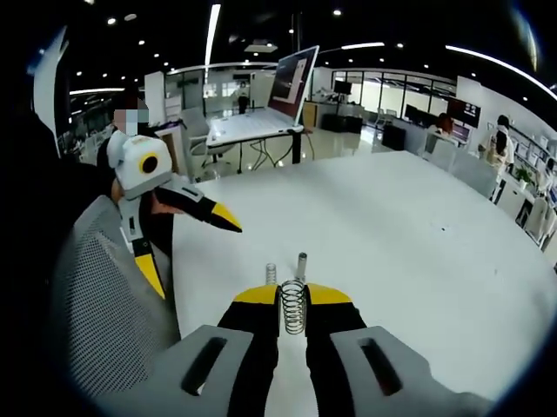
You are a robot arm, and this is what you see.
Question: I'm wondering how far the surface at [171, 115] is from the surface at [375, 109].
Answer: around 649cm

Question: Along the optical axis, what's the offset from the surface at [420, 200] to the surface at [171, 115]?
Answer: around 397cm

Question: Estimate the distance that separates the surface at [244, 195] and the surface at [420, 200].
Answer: around 53cm

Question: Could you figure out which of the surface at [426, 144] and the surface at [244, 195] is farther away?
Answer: the surface at [426, 144]

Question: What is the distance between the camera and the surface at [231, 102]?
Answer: around 503cm

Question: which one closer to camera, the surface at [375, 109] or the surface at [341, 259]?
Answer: the surface at [341, 259]

